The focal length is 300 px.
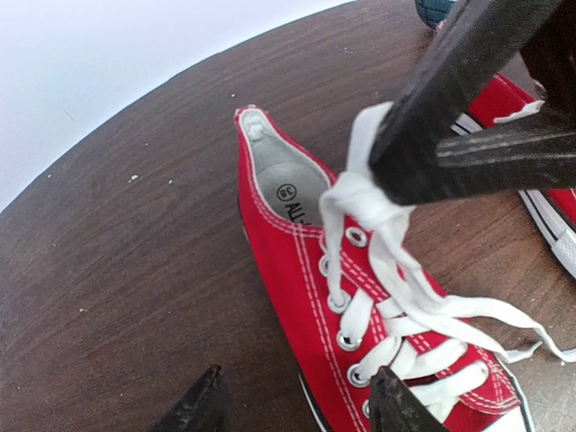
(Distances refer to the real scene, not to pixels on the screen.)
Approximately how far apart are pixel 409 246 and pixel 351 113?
134 millimetres

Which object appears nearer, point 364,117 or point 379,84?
point 364,117

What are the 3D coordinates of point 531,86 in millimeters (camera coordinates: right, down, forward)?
(247, -145, 229)

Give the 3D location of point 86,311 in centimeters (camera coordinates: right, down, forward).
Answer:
(-18.0, 7.5, 21.2)

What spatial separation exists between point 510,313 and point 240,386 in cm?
16.0

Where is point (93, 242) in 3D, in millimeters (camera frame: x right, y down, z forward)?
(-197, 17, 250)

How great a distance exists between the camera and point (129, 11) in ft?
0.98

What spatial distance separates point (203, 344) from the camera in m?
0.18

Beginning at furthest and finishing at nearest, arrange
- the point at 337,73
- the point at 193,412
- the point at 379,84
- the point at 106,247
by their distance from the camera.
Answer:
the point at 337,73 > the point at 379,84 > the point at 106,247 > the point at 193,412

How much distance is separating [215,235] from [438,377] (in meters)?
0.17

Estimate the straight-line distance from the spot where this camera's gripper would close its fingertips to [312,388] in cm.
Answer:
4.0

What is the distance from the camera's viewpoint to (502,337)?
140 millimetres

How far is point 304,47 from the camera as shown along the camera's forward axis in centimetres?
33.6

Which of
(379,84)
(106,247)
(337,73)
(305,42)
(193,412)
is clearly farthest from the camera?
(305,42)

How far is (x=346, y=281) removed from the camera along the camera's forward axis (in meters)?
0.11

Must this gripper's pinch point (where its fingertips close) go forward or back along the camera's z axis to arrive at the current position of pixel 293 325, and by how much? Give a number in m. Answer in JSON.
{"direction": "forward", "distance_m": 0.039}

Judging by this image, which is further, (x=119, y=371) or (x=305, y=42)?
(x=305, y=42)

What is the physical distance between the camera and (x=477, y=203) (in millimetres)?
184

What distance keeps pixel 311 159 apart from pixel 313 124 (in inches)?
4.59

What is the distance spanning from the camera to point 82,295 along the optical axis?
222 mm

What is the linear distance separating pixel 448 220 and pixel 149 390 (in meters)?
0.23

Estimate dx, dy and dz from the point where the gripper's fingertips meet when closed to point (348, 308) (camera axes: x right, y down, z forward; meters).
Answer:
(0.019, -0.021, 0.020)

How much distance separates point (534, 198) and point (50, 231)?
0.47 metres

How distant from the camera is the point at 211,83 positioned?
339mm

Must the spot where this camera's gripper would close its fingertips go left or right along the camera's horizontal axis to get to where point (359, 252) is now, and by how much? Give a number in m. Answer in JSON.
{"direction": "right", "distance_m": 0.024}

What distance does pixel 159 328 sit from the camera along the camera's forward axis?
191mm
